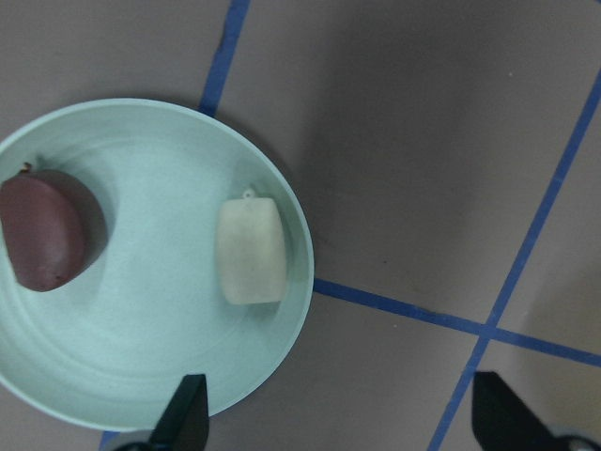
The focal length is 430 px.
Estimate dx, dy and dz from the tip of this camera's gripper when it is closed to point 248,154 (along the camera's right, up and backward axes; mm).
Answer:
(-44, 98, -84)

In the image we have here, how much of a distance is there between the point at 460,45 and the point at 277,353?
0.226 metres

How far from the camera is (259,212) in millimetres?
239

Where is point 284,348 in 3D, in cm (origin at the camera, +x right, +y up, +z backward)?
(-1.3, -7.8, -27.5)

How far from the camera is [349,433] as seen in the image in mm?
329

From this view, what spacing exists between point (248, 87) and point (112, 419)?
220 mm

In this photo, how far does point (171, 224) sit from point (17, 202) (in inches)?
3.15

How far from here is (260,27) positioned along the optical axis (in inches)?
9.85

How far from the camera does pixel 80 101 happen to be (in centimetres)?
24.4

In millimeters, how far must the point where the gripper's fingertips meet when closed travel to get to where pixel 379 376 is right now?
175

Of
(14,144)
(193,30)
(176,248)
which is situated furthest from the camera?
(176,248)

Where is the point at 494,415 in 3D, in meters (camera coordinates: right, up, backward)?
(0.056, -0.056, -0.128)

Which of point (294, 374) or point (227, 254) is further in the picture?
point (294, 374)

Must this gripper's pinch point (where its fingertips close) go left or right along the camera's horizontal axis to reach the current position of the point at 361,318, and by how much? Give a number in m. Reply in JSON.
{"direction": "right", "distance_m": 0.028}

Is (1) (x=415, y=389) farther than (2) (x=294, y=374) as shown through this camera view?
Yes

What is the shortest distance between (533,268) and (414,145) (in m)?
0.134

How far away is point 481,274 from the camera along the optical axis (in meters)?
0.314

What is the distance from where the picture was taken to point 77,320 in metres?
0.270

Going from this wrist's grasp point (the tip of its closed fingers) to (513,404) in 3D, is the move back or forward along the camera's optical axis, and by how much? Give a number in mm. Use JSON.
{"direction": "back", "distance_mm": 40}

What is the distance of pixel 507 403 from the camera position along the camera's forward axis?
0.399ft

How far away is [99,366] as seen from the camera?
0.908ft

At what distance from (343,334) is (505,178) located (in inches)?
6.15

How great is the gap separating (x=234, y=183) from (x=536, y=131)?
206mm

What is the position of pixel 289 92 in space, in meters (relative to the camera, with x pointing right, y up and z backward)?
(-0.009, 0.080, -0.261)

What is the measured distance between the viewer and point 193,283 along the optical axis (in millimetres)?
277

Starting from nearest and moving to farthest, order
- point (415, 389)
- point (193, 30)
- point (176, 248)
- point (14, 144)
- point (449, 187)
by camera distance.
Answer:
1. point (14, 144)
2. point (193, 30)
3. point (176, 248)
4. point (449, 187)
5. point (415, 389)

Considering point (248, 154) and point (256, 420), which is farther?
point (256, 420)
